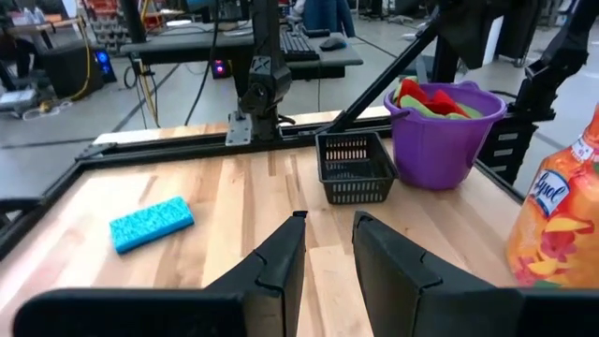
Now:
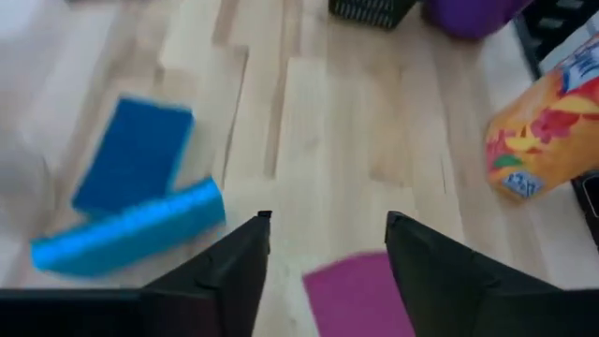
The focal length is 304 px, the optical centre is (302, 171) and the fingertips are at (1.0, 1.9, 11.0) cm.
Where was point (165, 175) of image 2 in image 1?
out of view
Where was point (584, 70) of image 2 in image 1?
[550, 196]
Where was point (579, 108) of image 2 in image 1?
[568, 226]
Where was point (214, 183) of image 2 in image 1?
out of view
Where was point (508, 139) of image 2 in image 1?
[530, 264]
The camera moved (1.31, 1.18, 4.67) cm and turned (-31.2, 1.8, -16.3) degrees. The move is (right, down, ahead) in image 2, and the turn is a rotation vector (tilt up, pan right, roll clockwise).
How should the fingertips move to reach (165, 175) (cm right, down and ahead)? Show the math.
In image 1: out of view, so can't triangulate
Estimated depth ≈ 23.9 cm
Right of the camera = (x - centre x) × depth / focal length = (165 - 302) × 23.9 / 304 = -10.8 cm
Down from the camera = (y - centre y) × depth / focal length = (175 - 171) × 23.9 / 304 = 0.3 cm
From the fingertips = (right, down, depth) - fingertips = (-10.8, 0.3, 23.9) - (1.0, 1.9, 11.0) = (-11.8, -1.6, 12.9) cm
Between the fingers? no
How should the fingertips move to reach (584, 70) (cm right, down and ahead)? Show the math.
In image 1: (550, 196)
Lens distortion: small
With the camera's turn undone = (550, 196) rotated by (31.2, -1.8, 16.3) degrees = (551, 98)
Disparity in x = 551 - 584 = -33 px
Pixels from centre = 551 - 302 = 249 px
Depth = (focal length × move right - pixels from centre × move ahead) / disparity = (304 × 1.31 - 249 × 4.67) / (-33) = (398.24 - 1162.83) / (-33) = -764.59 / (-33) = 23.2 cm
Right of the camera ≈ 21.8 cm
Down from the camera ≈ -7.7 cm
From the fingertips = (right, down, depth) - fingertips = (21.8, -7.7, 23.2) - (1.0, 1.9, 11.0) = (20.8, -9.6, 12.2) cm
Between the fingers? no
